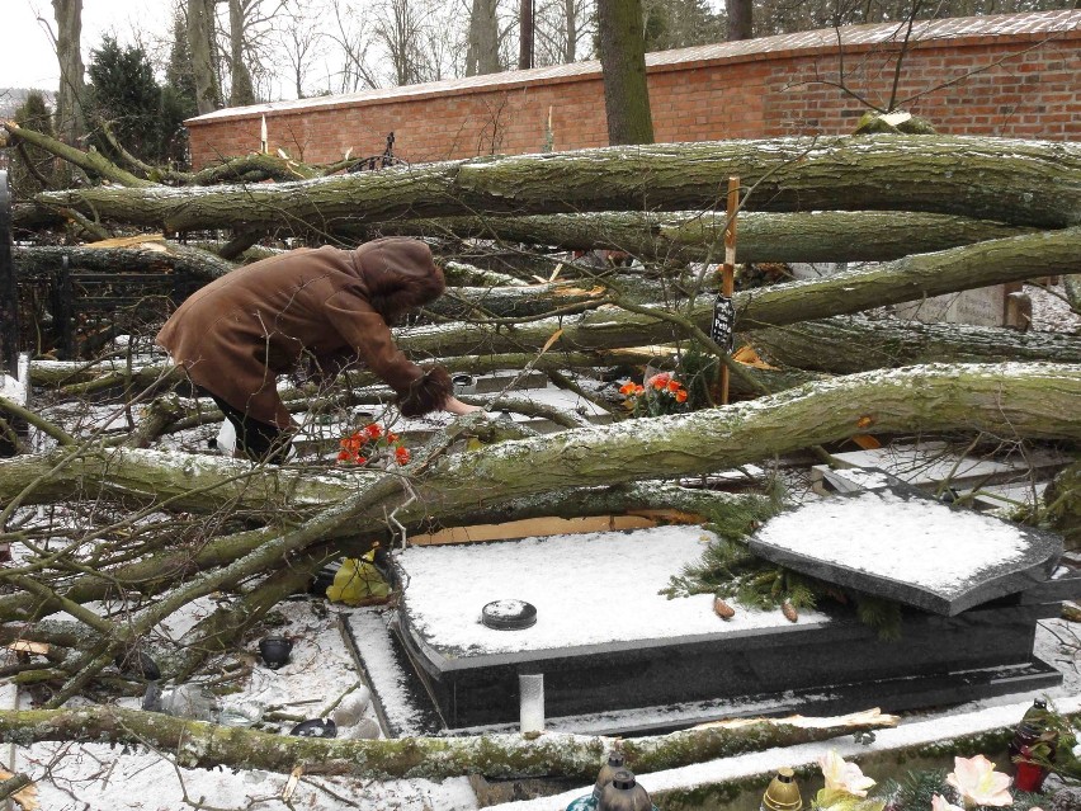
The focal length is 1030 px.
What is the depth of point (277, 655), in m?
3.529
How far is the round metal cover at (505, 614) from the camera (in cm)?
303.7
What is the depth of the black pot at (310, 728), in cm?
296.5
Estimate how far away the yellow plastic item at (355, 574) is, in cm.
399.6
